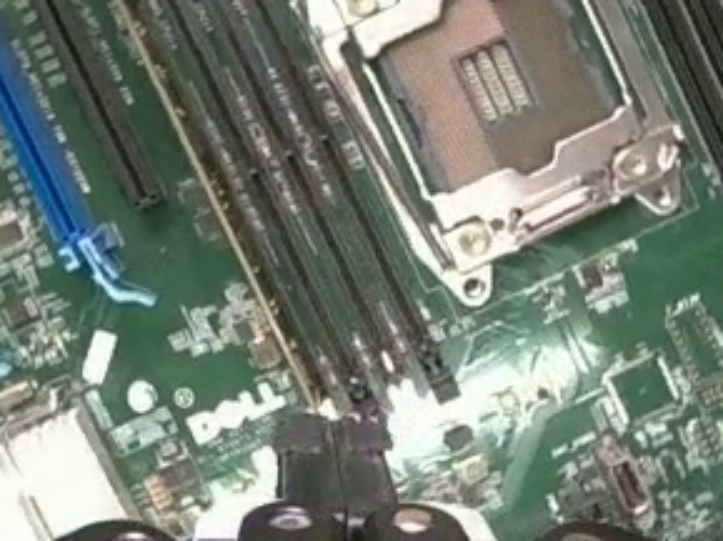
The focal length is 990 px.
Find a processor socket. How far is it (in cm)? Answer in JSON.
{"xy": [486, 63], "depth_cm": 26.0}
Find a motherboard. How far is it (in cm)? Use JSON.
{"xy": [313, 18], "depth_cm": 26.0}
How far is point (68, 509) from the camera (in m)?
0.26
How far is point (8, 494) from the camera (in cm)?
25.7
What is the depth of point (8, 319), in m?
0.26
